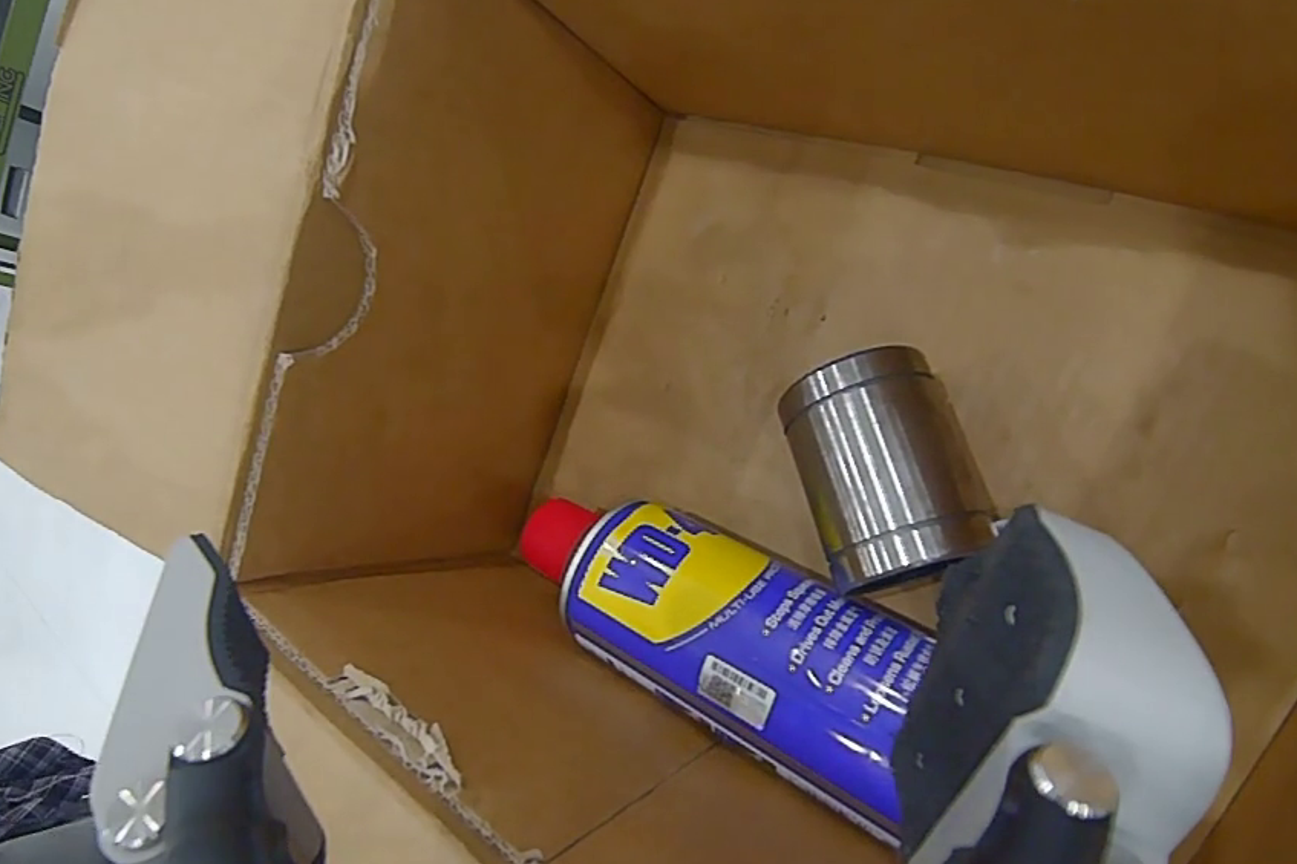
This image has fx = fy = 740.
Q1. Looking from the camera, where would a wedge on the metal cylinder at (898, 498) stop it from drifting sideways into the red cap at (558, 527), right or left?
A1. Left.

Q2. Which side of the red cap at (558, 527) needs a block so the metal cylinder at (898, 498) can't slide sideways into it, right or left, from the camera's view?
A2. Right.

